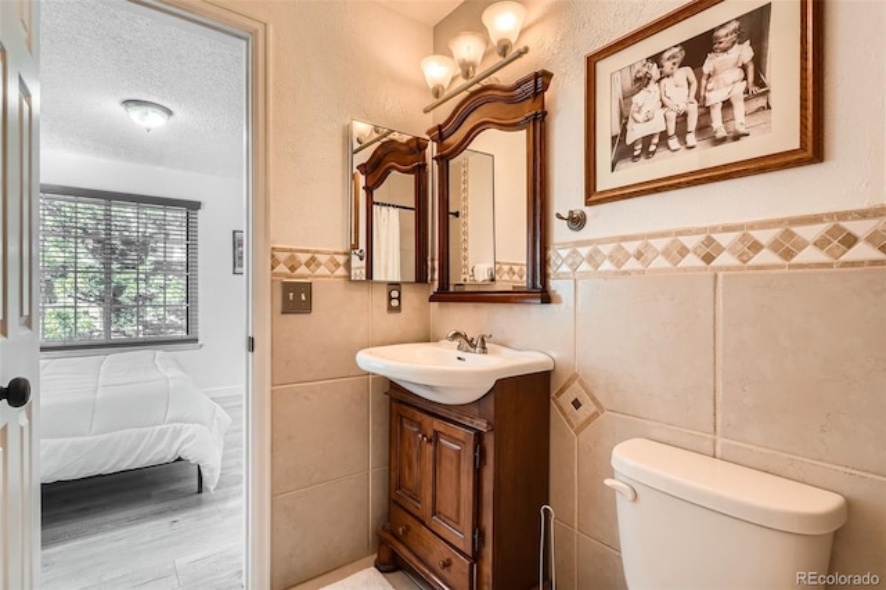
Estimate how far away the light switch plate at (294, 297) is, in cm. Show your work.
Endpoints: (296, 280), (296, 314)
True size ≈ 12.9 cm
Size in the image = 314 - 280 = 34 px
Focal length ≈ 430 px
Depth = focal length × true size / size in the image = 430 × 12.9 / 34 = 163.1 cm
